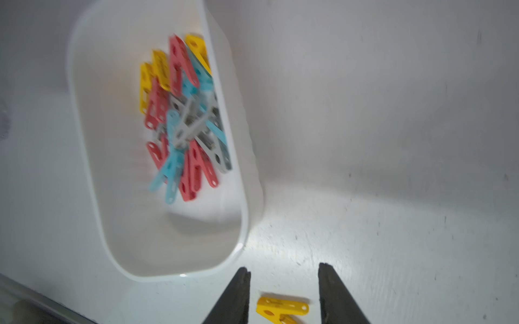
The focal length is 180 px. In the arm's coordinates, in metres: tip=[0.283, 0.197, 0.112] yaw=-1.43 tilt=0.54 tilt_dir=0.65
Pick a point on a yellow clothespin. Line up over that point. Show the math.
Yellow clothespin: pixel (274, 309)
Spot straight below the gripper: (294, 220)
Gap right in the image ≈ -0.019 m
Gap up in the image ≈ -0.084 m
Image right, in the arm's axes = (cos(yaw), sin(yaw)) = (cos(-1.43), sin(-1.43)) = (0.140, -0.990)
Image up, in the arm's axes = (-sin(yaw), cos(yaw)) = (0.990, 0.140)
Move = gap right · image right + gap up · image up = -0.019 · (0.140, -0.990) + (-0.084) · (0.990, 0.140) = (-0.086, 0.007) m
Target = tip + move = (0.283, 0.197) + (-0.086, 0.007) = (0.197, 0.204) m
Distance to move = √((-0.086)² + 0.007²) = 0.086 m
Lined up already (within 0.02 m)? 0.086 ≥ 0.02, so no
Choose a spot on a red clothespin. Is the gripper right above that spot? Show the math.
Red clothespin: pixel (179, 57)
Spot straight below the gripper: (294, 220)
Gap right in the image ≈ -0.118 m
Gap up in the image ≈ 0.155 m
Image right, in the arm's axes = (cos(yaw), sin(yaw)) = (cos(-1.43), sin(-1.43)) = (0.140, -0.990)
Image up, in the arm's axes = (-sin(yaw), cos(yaw)) = (0.990, 0.140)
Move = gap right · image right + gap up · image up = -0.118 · (0.140, -0.990) + 0.155 · (0.990, 0.140) = (0.137, 0.139) m
Target = tip + move = (0.283, 0.197) + (0.137, 0.139) = (0.420, 0.336) m
Distance to move = √(0.137² + 0.139²) = 0.195 m
Lined up (within 0.02 m)? 0.195 ≥ 0.02, so no
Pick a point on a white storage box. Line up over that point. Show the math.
White storage box: pixel (163, 241)
Spot straight below the gripper: (294, 220)
Gap right in the image ≈ -0.140 m
Gap up in the image ≈ -0.028 m
Image right, in the arm's axes = (cos(yaw), sin(yaw)) = (cos(-1.43), sin(-1.43)) = (0.140, -0.990)
Image up, in the arm's axes = (-sin(yaw), cos(yaw)) = (0.990, 0.140)
Move = gap right · image right + gap up · image up = -0.140 · (0.140, -0.990) + (-0.028) · (0.990, 0.140) = (-0.047, 0.135) m
Target = tip + move = (0.283, 0.197) + (-0.047, 0.135) = (0.236, 0.332) m
Distance to move = √((-0.047)² + 0.135²) = 0.143 m
Lined up already (within 0.02 m)? 0.143 ≥ 0.02, so no
